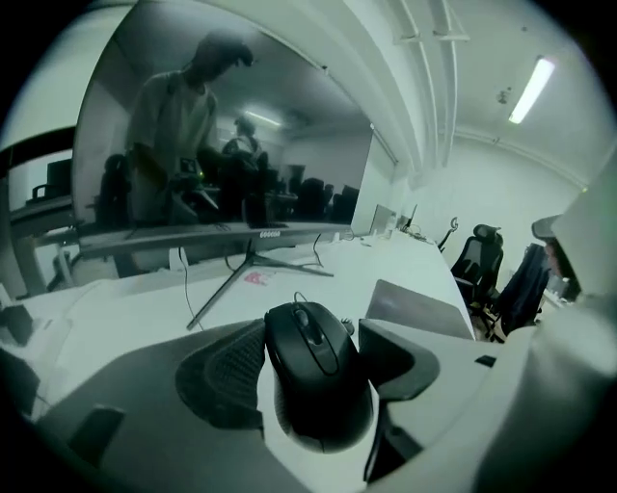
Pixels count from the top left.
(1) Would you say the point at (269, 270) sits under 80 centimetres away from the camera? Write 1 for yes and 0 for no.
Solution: 1
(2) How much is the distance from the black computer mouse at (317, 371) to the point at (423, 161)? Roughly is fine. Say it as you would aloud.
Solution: Three hundred thirty-five centimetres
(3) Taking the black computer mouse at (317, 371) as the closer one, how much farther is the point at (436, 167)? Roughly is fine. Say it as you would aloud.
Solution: One hundred ninety-three centimetres
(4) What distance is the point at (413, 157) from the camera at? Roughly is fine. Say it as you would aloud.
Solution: One hundred eighty-one centimetres
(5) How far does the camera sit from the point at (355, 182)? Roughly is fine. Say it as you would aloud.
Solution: Forty-one centimetres
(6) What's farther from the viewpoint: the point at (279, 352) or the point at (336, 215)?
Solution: The point at (336, 215)
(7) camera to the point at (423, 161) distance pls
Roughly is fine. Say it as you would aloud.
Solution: Two hundred five centimetres
